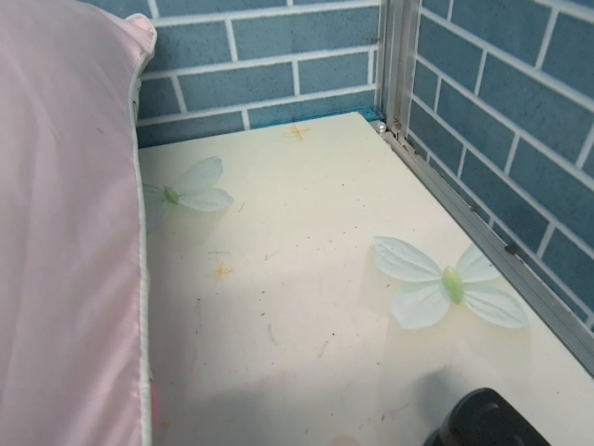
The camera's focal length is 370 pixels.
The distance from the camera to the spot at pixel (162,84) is 41.0 centimetres.
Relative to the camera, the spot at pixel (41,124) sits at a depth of 17.6 centimetres.
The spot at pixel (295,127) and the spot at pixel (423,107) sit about 14.9 centimetres from each other.
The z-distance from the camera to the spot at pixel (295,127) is 45.4 centimetres.
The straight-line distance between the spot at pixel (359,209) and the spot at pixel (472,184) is 14.0 centimetres.
